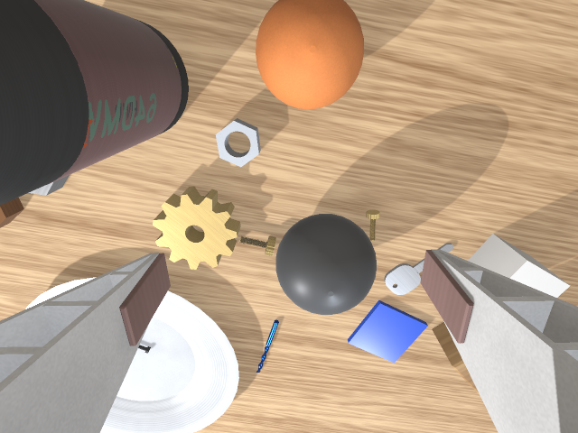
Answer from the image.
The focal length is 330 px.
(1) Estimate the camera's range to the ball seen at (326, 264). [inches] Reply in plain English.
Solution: In camera coordinates, the ball seen at (326, 264) has a depth of 7.3 in.
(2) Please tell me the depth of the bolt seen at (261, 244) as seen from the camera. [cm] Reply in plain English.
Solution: Looking through the camera, the bolt seen at (261, 244) is about 24.1 cm away.
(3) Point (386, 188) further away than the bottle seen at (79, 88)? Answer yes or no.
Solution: yes
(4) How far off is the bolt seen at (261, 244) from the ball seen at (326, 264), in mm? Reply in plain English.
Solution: The estimated distance from the bolt seen at (261, 244) to the ball seen at (326, 264) is 70 mm.
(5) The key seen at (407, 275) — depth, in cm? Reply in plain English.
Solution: The estimated depth of the key seen at (407, 275) from the camera is 25.8 cm.
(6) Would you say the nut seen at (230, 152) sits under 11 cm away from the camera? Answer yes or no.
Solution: no
